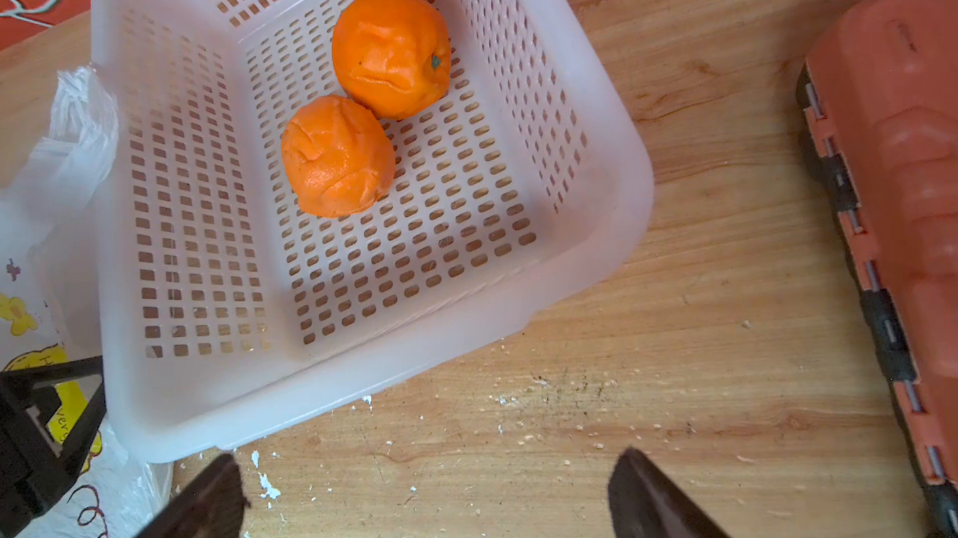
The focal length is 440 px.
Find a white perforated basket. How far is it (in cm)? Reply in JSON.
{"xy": [346, 387], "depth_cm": 17.3}
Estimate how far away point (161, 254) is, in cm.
25.7
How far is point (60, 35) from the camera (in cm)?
52.0
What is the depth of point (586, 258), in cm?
15.7
